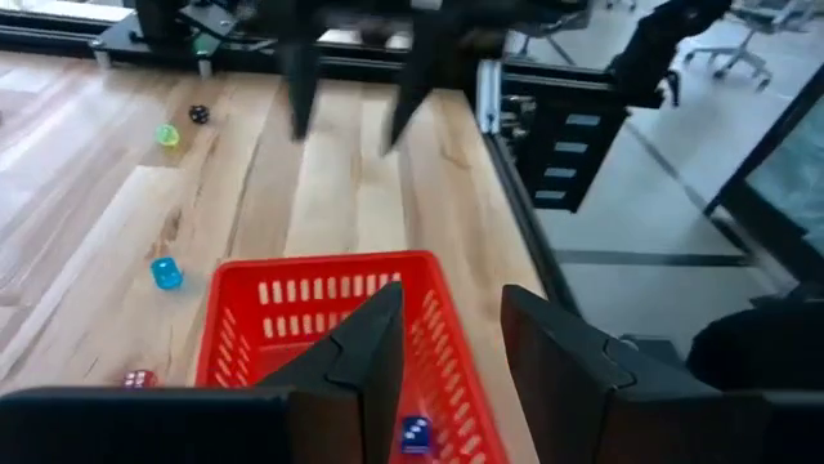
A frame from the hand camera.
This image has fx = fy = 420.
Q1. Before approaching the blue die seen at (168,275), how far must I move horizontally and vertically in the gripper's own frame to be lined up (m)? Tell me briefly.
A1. You'd move 0.163 m to the left and 0.056 m down.

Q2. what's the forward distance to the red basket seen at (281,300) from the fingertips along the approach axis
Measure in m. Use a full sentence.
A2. The axial distance from the jaws to the red basket seen at (281,300) is 0.103 m.

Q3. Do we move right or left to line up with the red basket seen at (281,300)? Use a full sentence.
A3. To reach the red basket seen at (281,300), the hand has to go left.

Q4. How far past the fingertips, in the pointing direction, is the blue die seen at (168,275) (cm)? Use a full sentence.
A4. The blue die seen at (168,275) lies ahead of the gripper tips, along the gripper axis, by 13.6 cm.

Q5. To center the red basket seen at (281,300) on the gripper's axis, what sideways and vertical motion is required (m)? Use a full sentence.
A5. Move the gripper 0.083 m to the left and 0.055 m down.

